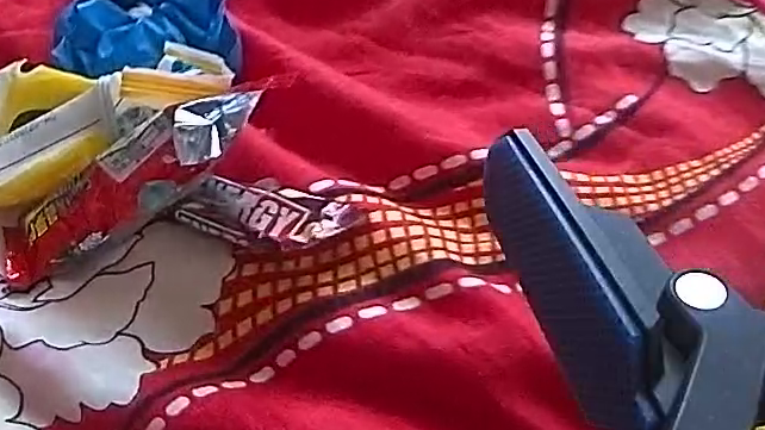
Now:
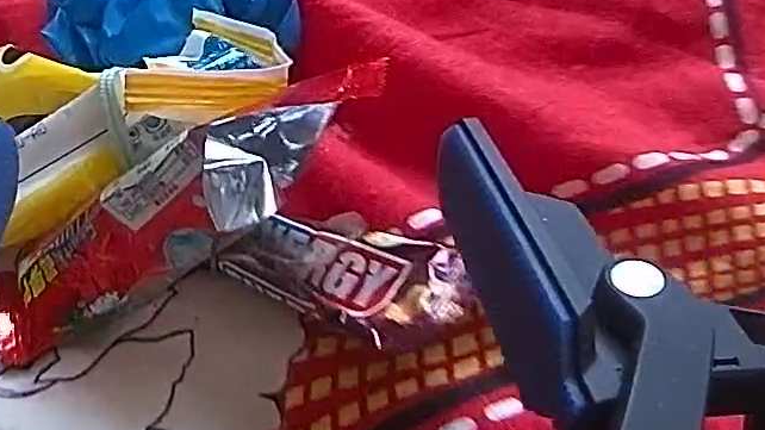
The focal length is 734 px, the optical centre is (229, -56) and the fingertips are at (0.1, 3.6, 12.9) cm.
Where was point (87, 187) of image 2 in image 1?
[83, 158]
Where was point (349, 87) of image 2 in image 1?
[271, 84]
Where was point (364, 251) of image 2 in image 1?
[277, 200]
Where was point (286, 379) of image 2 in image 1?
[220, 293]
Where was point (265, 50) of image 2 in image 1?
[216, 68]
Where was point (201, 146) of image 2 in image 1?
[172, 118]
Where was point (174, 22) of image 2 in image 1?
[150, 50]
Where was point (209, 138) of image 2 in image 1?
[178, 113]
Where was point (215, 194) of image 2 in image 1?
[183, 147]
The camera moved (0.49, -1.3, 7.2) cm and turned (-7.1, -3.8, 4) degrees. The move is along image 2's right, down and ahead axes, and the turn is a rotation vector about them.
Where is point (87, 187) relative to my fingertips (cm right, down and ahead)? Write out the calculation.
Match in image 1: (83, 158)
Lens distortion: small
Without the rotation = (83, 158) rotated by (7.1, 3.8, -4) degrees = (148, 68)
Parallax in y = 68 - 187 = -119 px
Pixels from centre = 68 - (-56) = 124 px
Depth = (focal length * move down - pixels from centre * move ahead) / parallax = (734 * (-1.3) - 124 * 7.2) / (-119) = (-954.2 - 892.8) / (-119) = -1847 / (-119) = 15.5 cm
Right of the camera ≈ -3.2 cm
Down from the camera ≈ 5.4 cm
From the fingertips = (right, down, depth) - fingertips = (-3.2, 5.4, 15.5) - (0.1, 3.6, 12.9) = (-3.3, 1.8, 2.6) cm
Between the fingers? no
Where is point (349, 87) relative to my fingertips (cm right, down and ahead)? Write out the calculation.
Match in image 1: (271, 84)
Lens distortion: small
Without the rotation = (271, 84) rotated by (7.1, 3.8, -4) degrees = (326, -13)
Parallax in y = -13 - 87 = -100 px
Pixels from centre = -13 - (-56) = 43 px
Depth = (focal length * move down - pixels from centre * move ahead) / parallax = (734 * (-1.3) - 43 * 7.2) / (-100) = (-954.2 - 309.6) / (-100) = -1263.8 / (-100) = 12.6 cm
Right of the camera = (x - centre x) * depth / focal length = (349 - 229) * 12.6 / 734 = 2.1 cm
Down from the camera = (y - centre y) * depth / focal length = (87 - (-56)) * 12.6 / 734 = 2.5 cm
From the fingertips = (right, down, depth) - fingertips = (2.1, 2.5, 12.6) - (0.1, 3.6, 12.9) = (2.0, -1.1, -0.3) cm
Between the fingers? maybe
